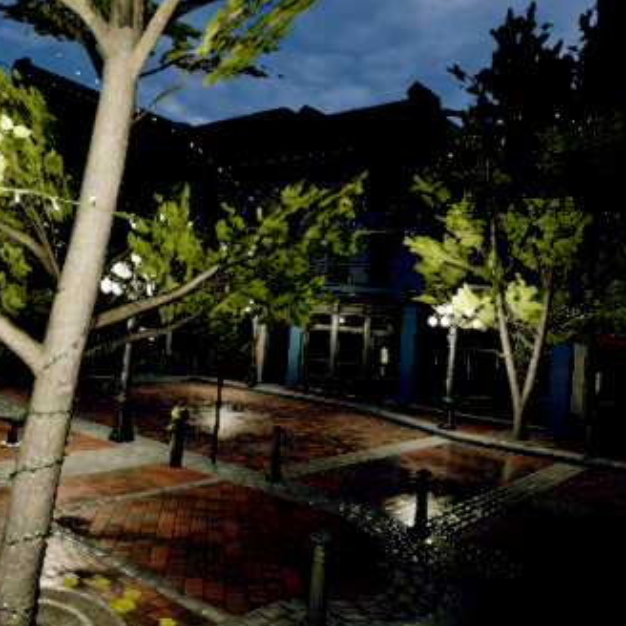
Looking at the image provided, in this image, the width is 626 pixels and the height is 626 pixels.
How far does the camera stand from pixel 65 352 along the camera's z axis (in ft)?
13.3

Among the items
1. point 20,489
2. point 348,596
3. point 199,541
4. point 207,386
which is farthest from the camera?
point 207,386

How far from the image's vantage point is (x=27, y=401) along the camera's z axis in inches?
620

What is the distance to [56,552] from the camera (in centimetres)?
611

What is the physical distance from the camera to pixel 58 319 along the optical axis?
4.10 m

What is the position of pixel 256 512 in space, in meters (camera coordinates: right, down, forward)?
(-0.79, 2.69, 8.23)

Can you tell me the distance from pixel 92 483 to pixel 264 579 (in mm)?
3699

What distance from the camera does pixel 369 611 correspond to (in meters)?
5.81

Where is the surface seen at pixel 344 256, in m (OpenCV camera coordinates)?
(1.13, -2.24, 24.52)

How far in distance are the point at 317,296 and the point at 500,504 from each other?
6.56 m

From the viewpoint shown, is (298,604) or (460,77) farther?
(460,77)

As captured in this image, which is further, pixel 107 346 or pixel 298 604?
pixel 298 604

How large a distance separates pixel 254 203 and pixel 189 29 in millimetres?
21776

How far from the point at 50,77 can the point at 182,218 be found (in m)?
26.5

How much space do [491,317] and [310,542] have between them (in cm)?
1110

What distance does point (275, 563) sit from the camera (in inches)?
259

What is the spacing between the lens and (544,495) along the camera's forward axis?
456 inches

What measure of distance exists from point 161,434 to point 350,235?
940 centimetres

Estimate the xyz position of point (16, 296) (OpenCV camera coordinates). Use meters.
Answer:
(-9.59, -0.51, 18.72)

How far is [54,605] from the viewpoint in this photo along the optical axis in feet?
16.3

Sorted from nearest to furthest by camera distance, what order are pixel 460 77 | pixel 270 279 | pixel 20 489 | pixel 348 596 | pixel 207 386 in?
pixel 20 489
pixel 270 279
pixel 348 596
pixel 460 77
pixel 207 386

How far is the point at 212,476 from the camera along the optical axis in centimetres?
972

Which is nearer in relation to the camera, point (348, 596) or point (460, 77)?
point (348, 596)
